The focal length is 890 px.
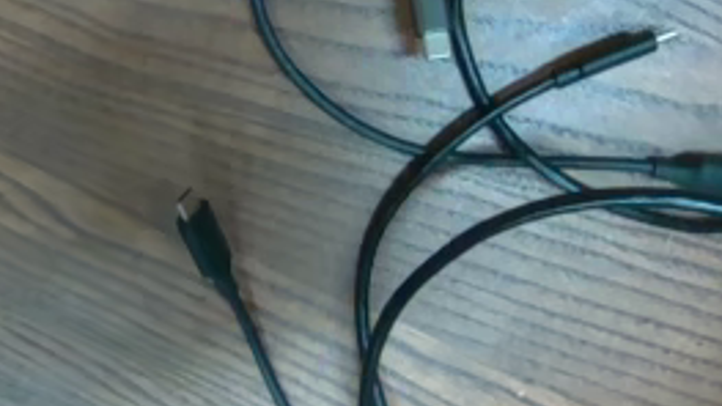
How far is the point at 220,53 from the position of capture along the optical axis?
0.919 ft

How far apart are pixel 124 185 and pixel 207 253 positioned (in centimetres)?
3.5

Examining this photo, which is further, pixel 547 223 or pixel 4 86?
pixel 547 223

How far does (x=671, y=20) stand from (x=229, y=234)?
15.1cm

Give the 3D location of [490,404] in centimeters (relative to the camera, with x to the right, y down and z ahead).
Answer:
(4.2, 6.8, 30.5)

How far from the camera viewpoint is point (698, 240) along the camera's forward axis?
0.301 meters

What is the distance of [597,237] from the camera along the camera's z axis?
298 millimetres

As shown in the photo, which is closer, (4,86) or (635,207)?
(4,86)

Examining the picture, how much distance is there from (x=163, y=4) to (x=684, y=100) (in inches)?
6.46

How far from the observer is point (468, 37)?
284mm

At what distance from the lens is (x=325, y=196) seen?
28.9 cm

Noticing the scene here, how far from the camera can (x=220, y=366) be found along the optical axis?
11.64 inches

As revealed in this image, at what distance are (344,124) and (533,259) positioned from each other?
0.075 meters

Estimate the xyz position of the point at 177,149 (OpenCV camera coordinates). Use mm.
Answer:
(-60, -17, 283)

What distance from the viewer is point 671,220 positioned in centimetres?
29.9

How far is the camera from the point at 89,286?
28.8 centimetres

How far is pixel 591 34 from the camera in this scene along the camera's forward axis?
11.34 inches

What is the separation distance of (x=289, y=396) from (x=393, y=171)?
83 millimetres

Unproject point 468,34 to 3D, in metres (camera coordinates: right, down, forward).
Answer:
(0.031, -0.051, 0.285)

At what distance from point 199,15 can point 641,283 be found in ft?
0.543
